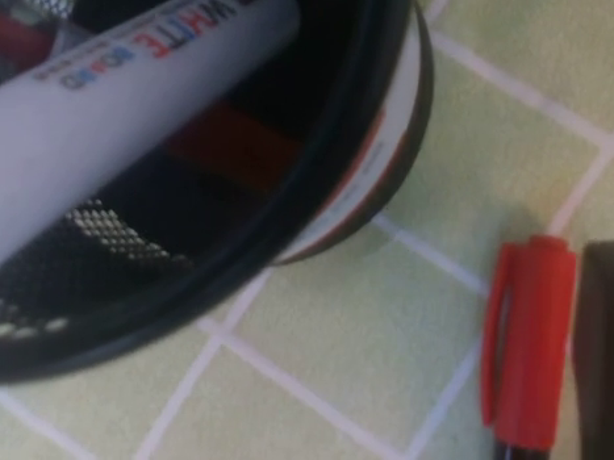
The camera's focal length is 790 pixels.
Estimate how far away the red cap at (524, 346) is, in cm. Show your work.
Actual span ≈ 1.7 cm
Opposite edges: (482, 341), (564, 352)
Span in the image = √((564 − 482)² + (352 − 341)²) = 83 px
Distance = focal length × actual span ÷ span in the image = 790 × 1.7 ÷ 83 = 16.2 cm
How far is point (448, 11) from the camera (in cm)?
17.6
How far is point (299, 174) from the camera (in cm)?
8.1
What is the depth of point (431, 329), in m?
0.172
